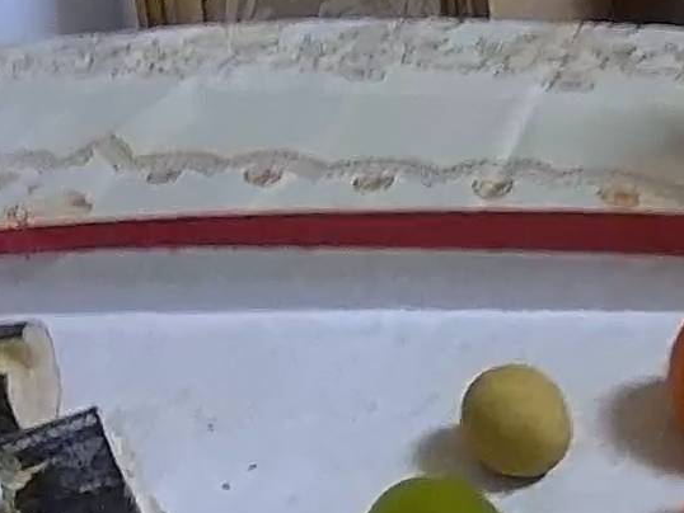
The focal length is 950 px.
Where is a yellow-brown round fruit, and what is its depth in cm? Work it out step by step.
Location: (514, 410)
Edges: (497, 367), (534, 478)
Span in the image = sqrt((534 - 497)^2 + (478 - 367)^2) = 117 px
Real span: about 2.9 cm
Distance from the camera = focal length * real span / span in the image = 950 * 2.9 / 117 = 23.5 cm
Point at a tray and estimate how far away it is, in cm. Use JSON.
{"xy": [281, 365], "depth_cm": 28.7}
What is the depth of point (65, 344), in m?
0.303
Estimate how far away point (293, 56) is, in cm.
57.8
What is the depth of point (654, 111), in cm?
45.5
